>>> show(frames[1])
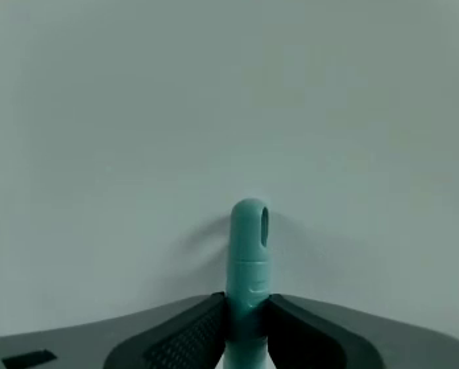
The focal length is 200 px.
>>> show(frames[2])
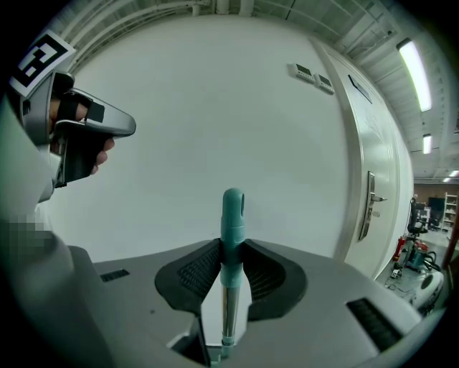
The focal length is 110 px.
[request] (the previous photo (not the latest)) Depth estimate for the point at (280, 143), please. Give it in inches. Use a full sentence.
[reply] The estimated depth of the point at (280, 143) from the camera is 4.5 inches.
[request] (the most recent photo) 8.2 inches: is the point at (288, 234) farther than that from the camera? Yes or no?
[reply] Yes.
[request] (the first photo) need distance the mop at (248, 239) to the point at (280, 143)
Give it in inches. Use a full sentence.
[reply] The point at (280, 143) lies at a distance from the mop at (248, 239) of about 2.3 inches.
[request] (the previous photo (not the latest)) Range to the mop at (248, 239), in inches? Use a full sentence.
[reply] From the lens, the mop at (248, 239) is about 3.8 inches away.
